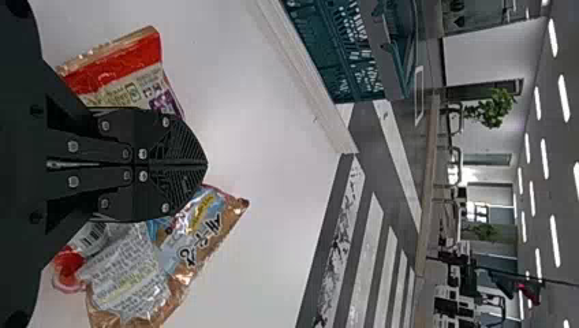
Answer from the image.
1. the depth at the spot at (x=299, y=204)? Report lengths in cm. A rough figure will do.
53 cm
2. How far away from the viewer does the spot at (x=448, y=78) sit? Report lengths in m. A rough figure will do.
9.43 m
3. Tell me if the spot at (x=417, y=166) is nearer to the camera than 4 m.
no
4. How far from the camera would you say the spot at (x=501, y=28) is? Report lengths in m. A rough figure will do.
7.99 m
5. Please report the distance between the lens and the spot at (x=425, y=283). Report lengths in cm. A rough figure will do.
629 cm
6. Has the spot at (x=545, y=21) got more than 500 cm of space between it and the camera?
yes
